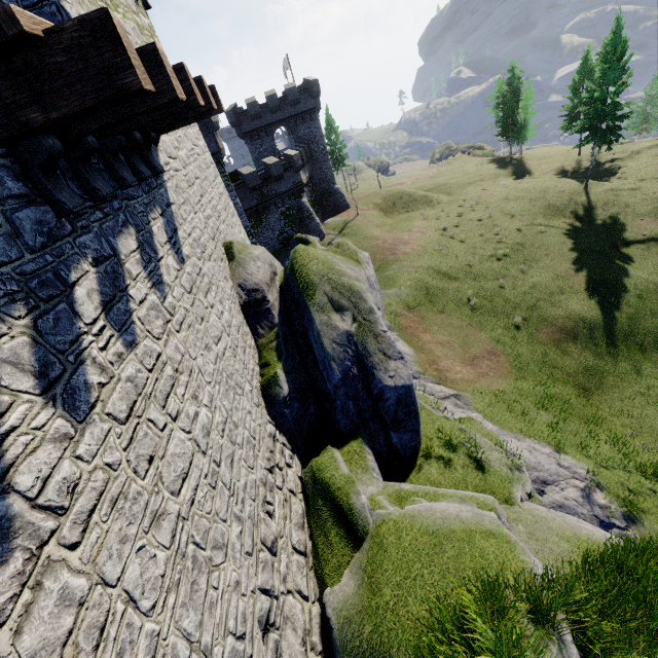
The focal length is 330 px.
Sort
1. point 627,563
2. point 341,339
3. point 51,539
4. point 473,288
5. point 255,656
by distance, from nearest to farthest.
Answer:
1. point 51,539
2. point 255,656
3. point 627,563
4. point 341,339
5. point 473,288

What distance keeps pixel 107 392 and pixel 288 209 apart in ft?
123

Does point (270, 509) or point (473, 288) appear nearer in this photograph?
point (270, 509)

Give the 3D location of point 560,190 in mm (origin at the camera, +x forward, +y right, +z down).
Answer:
(38188, 26910, -16051)

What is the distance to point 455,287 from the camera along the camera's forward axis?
27328mm

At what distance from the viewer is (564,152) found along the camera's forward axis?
52688 mm

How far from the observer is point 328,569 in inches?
272

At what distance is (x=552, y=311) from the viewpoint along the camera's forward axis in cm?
2566

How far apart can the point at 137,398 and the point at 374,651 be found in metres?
5.27

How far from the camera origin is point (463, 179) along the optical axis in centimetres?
4906

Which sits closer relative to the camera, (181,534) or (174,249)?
(181,534)

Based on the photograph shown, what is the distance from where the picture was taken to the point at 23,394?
9.02 ft

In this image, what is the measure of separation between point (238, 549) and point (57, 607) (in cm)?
320

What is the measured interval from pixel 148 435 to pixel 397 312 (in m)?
21.0

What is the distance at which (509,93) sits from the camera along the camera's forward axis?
176 ft

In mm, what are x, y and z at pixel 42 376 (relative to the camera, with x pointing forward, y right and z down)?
(2971, -2585, 432)

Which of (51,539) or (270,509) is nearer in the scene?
(51,539)

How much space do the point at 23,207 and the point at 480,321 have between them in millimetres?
25758

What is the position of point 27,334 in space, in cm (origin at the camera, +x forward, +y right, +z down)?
(296, -272, 5)

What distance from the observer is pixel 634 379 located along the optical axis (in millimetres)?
21609

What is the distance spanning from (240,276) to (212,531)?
7.41 m

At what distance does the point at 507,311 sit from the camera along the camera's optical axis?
26.0 metres

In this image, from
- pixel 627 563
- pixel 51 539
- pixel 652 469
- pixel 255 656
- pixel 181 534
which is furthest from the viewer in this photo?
pixel 652 469
